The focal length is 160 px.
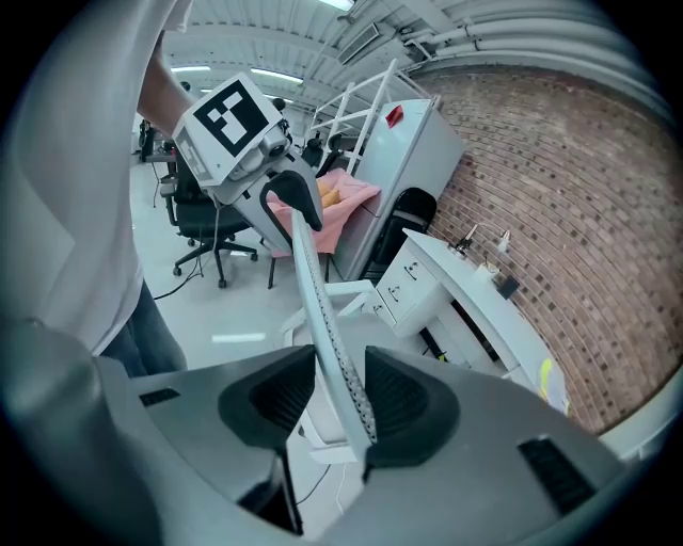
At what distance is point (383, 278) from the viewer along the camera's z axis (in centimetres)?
107.7

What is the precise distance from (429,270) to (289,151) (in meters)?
0.81

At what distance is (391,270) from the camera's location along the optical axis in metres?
1.02

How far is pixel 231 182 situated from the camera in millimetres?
136

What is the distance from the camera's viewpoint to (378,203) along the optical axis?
3.499 ft

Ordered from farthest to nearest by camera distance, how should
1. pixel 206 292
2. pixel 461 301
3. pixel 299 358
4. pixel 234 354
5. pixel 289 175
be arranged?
pixel 206 292 → pixel 234 354 → pixel 461 301 → pixel 289 175 → pixel 299 358

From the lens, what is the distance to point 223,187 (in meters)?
0.13

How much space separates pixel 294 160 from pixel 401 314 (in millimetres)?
953

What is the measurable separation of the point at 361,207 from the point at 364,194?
0.678ft

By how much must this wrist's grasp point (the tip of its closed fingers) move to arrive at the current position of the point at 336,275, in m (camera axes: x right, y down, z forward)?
(-0.045, 0.021, 1.421)

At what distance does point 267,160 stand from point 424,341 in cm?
155.1

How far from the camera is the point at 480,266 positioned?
79.7 cm

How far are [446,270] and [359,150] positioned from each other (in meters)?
1.24

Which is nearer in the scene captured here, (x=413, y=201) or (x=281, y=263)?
(x=413, y=201)

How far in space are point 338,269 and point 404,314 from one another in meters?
0.79

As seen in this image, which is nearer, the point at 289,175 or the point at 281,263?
the point at 289,175

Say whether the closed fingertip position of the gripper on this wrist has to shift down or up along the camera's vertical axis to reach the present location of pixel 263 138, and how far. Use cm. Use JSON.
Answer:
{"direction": "up", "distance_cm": 17.7}

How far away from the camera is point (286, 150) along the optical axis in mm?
158

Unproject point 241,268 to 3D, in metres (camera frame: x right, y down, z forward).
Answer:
(-0.814, 0.003, 1.189)

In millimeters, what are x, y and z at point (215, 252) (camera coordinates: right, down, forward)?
(-952, -118, 1027)

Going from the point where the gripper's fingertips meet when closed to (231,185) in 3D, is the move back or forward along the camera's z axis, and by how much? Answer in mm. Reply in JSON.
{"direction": "forward", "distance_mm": 30}

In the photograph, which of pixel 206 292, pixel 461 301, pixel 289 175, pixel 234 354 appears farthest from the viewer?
pixel 206 292

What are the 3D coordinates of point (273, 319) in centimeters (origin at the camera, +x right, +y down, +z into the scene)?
(-44.6, 33.6, 98.1)

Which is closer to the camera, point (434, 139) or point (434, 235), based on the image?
point (434, 139)

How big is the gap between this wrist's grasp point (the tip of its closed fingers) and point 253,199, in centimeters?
16.3

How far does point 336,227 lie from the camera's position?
1.11m

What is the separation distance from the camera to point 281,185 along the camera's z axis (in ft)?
0.67
